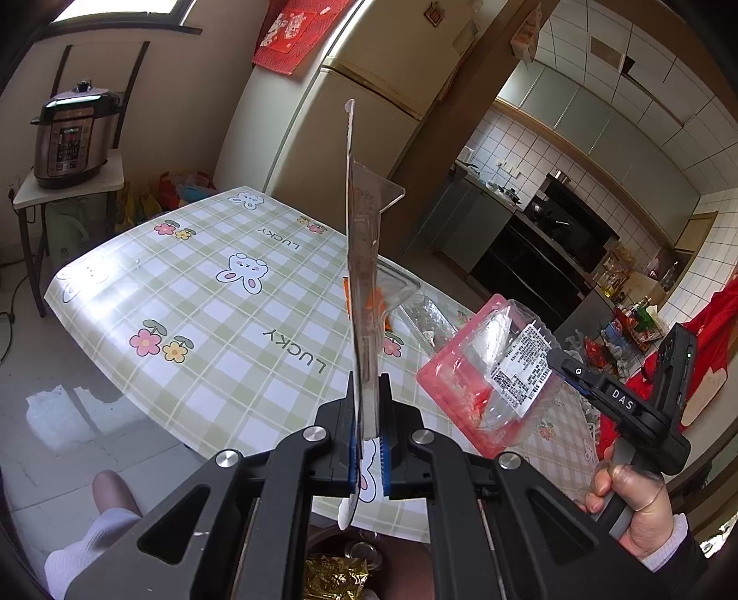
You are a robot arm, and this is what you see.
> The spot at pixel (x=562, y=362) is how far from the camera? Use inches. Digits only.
8.3
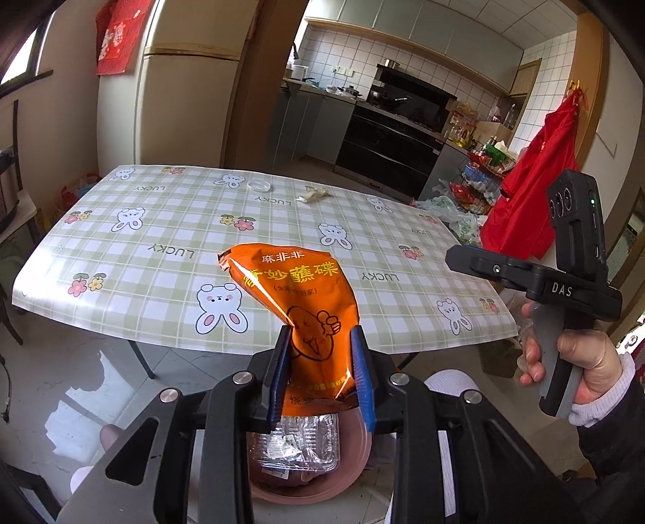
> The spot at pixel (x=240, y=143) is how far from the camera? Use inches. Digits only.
42.8
